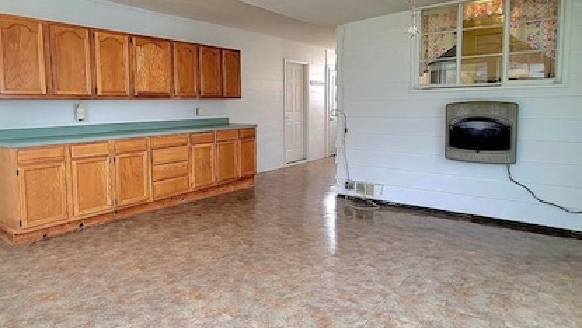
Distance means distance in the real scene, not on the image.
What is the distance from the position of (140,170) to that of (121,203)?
0.44 m

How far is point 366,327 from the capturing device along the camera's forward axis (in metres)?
2.32

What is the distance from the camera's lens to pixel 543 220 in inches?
165

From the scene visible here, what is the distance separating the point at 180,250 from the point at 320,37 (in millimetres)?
5261

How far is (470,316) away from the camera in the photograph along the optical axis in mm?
2515

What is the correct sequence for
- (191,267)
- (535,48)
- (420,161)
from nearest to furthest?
(191,267)
(535,48)
(420,161)

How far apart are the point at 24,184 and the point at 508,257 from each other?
431cm

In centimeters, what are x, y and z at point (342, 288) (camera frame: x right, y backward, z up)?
(34, -276, -86)

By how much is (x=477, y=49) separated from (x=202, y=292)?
3817mm

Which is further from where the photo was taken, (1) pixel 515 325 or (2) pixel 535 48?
(2) pixel 535 48

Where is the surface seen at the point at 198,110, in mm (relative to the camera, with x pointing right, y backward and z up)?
(-1481, -5651, 860)

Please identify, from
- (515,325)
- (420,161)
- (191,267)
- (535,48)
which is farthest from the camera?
(420,161)

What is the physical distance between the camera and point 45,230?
3.41 metres

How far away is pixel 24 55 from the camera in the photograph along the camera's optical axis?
3.23m

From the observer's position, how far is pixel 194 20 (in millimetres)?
5264

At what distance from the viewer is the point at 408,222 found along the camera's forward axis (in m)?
4.34

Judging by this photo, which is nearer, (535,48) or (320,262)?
(320,262)

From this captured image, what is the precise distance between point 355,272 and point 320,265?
272 millimetres

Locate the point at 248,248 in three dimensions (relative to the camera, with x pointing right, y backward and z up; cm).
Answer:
(-40, -338, -75)

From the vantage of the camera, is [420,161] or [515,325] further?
[420,161]

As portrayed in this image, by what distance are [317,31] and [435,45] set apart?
256 centimetres

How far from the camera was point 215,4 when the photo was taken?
4.46 meters

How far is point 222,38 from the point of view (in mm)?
5816
